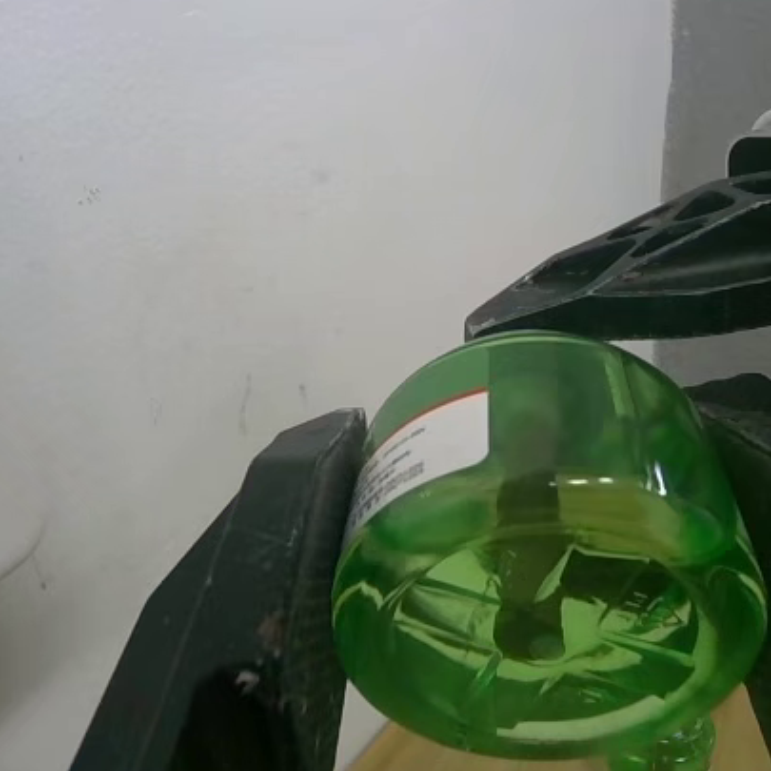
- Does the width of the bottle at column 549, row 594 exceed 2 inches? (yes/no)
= No.
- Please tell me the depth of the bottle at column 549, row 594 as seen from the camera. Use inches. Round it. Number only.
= 3
